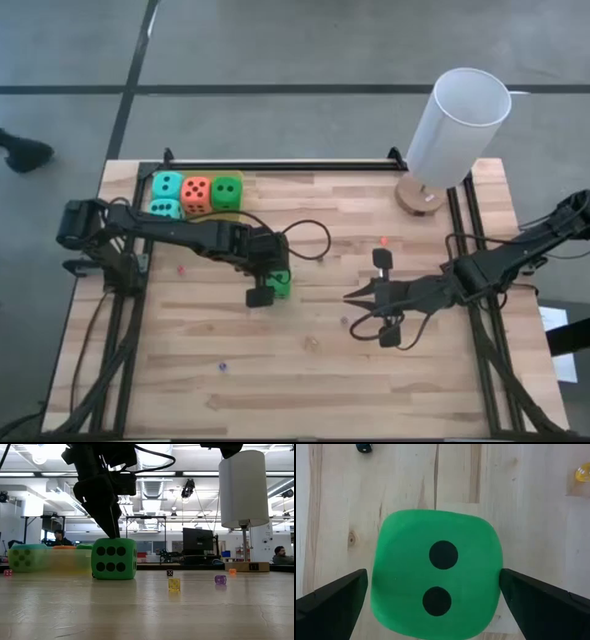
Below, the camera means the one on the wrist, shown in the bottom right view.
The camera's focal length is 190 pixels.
Operator: Give the up/down error between the gripper's forward axis and the bright green die at (436, 581), measured in the wrist camera view. I need it in centimeters.
Robot: down 0.2 cm
Operator: To get my fingers lined up with the bright green die at (436, 581), which way and how far do I move sideways (centimeters)?
Robot: right 0.1 cm
